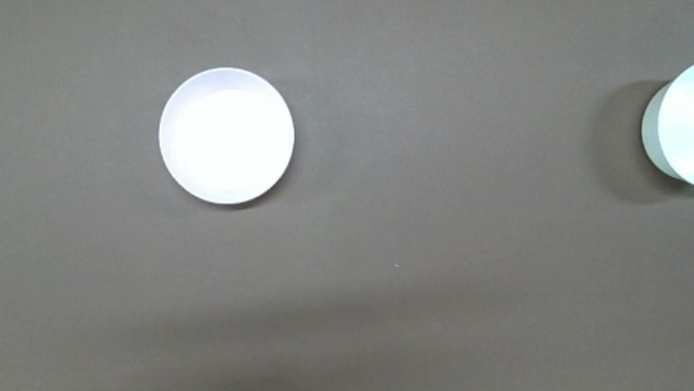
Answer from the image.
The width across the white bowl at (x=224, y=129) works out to 12.5 cm.
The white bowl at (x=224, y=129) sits 53.5 cm from the camera.
